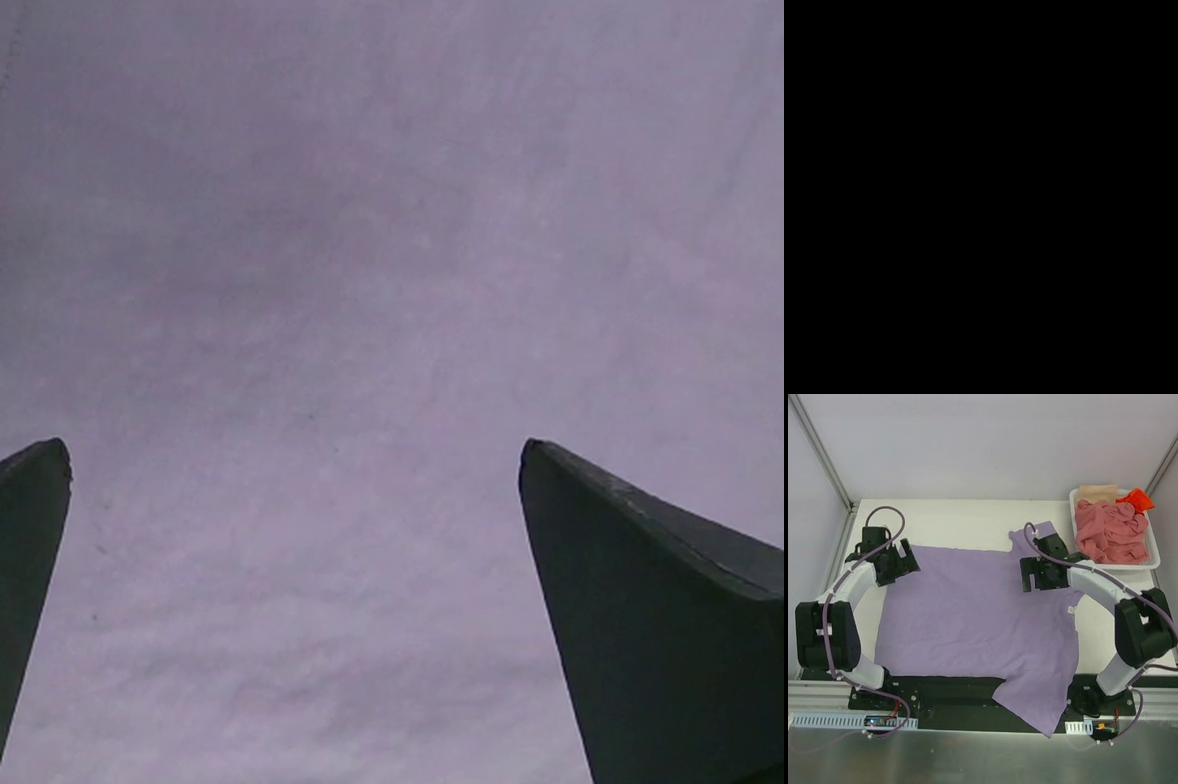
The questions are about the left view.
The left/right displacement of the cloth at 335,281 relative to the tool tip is 0.011 m right.
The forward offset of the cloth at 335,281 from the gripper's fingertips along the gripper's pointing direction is 0.059 m.
